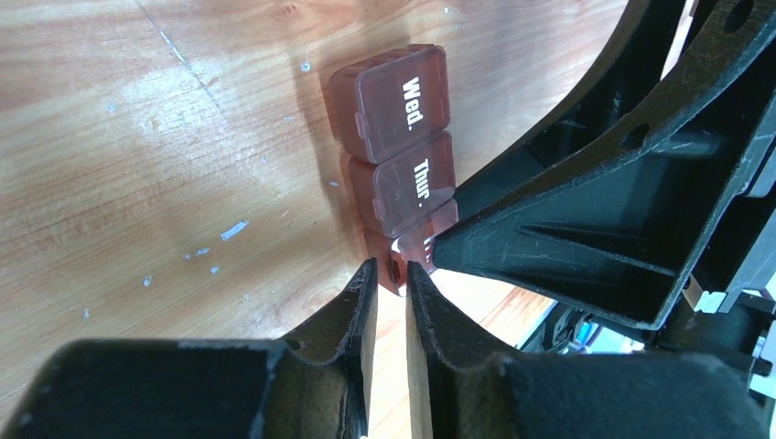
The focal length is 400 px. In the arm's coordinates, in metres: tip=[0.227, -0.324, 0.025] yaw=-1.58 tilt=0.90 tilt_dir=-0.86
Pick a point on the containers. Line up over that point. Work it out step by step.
Containers: pixel (404, 101)
Spot straight below the gripper: (359, 254)
Error right in the image ≈ -0.003 m
Error up in the image ≈ 0.061 m
Image right, in the arm's axes = (cos(yaw), sin(yaw)) = (cos(-1.58), sin(-1.58)) = (-0.009, -1.000)
Image up, in the arm's axes = (-sin(yaw), cos(yaw)) = (1.000, -0.009)
Move = error right · image right + error up · image up = -0.003 · (-0.009, -1.000) + 0.061 · (1.000, -0.009) = (0.061, 0.002) m
Target = tip + move = (0.227, -0.324) + (0.061, 0.002) = (0.288, -0.322) m
Length of the move = √(0.061² + 0.002²) = 0.061 m
Lined up to begin with (within 0.02 m)? 0.061 ≥ 0.02, so no
